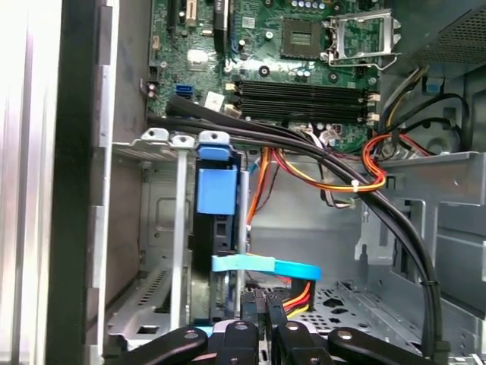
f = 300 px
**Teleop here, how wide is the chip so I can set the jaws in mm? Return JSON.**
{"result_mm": 39}

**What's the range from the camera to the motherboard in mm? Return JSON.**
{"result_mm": 318}

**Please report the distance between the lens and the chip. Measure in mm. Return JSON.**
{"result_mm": 321}

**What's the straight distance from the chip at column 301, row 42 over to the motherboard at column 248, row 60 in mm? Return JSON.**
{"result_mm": 60}

